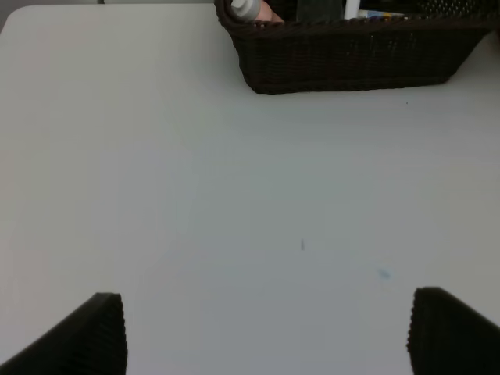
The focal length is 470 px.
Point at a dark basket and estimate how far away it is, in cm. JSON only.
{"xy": [417, 48], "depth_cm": 45.5}
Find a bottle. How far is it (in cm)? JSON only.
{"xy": [244, 13], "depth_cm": 42.0}
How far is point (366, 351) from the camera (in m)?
0.369
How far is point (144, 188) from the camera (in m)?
0.461
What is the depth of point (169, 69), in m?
0.567
